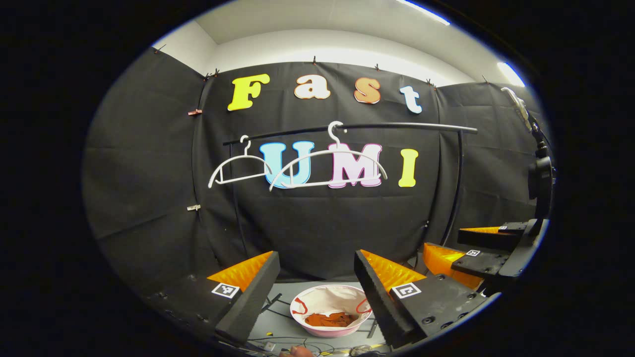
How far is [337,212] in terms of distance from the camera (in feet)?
3.30

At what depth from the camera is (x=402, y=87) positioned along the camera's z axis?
0.91m

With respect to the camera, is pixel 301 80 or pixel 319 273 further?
pixel 319 273

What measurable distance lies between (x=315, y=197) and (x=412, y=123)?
748 mm

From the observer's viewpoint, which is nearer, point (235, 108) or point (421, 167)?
point (235, 108)

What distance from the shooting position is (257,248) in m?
1.03

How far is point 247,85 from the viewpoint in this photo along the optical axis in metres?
0.84

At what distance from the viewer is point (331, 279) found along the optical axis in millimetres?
1090

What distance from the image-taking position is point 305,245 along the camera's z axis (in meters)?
1.03

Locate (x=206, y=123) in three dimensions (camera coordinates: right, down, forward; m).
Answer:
(-0.771, -0.457, 0.837)

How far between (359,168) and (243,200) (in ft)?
2.60

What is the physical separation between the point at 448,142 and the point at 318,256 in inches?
57.58

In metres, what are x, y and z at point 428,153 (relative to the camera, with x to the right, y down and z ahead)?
(0.863, -0.243, 0.997)

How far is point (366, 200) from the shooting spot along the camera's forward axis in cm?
101.0

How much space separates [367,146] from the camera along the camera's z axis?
95.3 centimetres

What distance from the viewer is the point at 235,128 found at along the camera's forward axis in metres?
0.88

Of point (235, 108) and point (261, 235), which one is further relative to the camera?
point (261, 235)

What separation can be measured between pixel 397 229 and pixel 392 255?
0.30m

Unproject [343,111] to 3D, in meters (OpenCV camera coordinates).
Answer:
(0.167, -0.514, 0.930)

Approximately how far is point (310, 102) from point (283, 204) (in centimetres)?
76.5

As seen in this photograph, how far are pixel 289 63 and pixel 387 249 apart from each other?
183.0 centimetres
